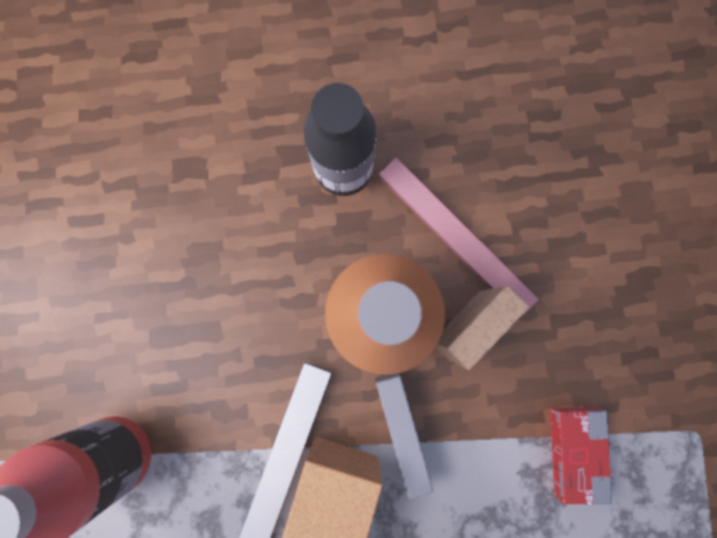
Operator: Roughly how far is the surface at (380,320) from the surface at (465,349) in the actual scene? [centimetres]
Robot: 9 centimetres.
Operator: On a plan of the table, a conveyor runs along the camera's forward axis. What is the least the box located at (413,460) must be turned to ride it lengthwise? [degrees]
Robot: 13 degrees.
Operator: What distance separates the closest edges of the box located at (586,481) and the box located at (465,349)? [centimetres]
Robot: 8 centimetres.
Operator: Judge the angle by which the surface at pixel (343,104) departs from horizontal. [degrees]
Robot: 0 degrees.
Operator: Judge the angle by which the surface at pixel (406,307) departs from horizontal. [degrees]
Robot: 0 degrees.
